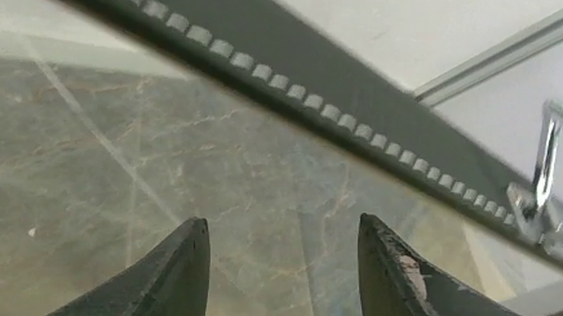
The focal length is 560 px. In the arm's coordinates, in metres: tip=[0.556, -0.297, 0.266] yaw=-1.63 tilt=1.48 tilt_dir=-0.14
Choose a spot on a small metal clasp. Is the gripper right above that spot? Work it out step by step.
Small metal clasp: at (548, 221)
Spot straight below the gripper: (281, 227)
Error right in the image: about 0.058 m
Error up in the image: about 0.003 m
Image right, in the arm's axes = (cos(yaw), sin(yaw)) = (cos(-1.63), sin(-1.63)) = (-0.059, -0.998)
Image up, in the arm's axes = (-sin(yaw), cos(yaw)) = (0.998, -0.059)
Move = error right * image right + error up * image up = 0.058 * (-0.059, -0.998) + 0.003 * (0.998, -0.059) = (0.000, -0.058) m
Target = tip + move = (0.556, -0.297) + (0.000, -0.058) = (0.556, -0.355) m
Distance to move = sqrt(0.000^2 + (-0.058)^2) = 0.058 m
Lined up (within 0.02 m)? 0.058 >= 0.02, so no
